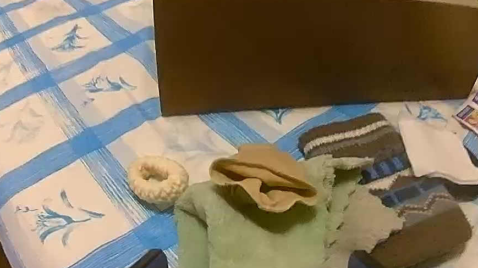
estimated width of the cream scrunchie (centimeters)	4.5
which nearer the green towel vs the cream scrunchie	green towel
the beige sock vs the dark open box farther	dark open box
distance camera to the white cloth (centimeters)	32.4
the cream scrunchie at pixel (157, 179)–the green towel at pixel (248, 249) distance (centimeters)	11.4
estimated 3D distance, the beige sock at pixel (264, 182) to the dark open box at pixel (324, 50) (centimeters)	14.7
